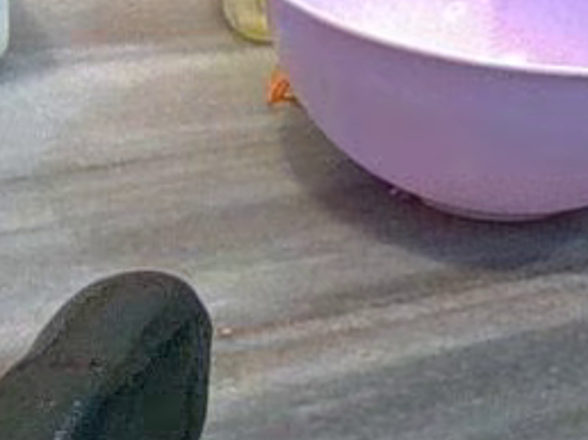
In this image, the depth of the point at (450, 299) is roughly 22.0 centimetres.
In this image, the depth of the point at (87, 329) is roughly 8.4 centimetres.
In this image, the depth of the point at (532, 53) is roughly 31.3 centimetres.
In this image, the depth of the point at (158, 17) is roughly 36.9 centimetres.
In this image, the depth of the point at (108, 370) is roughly 7.7 centimetres.
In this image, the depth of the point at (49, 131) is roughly 29.0 centimetres.
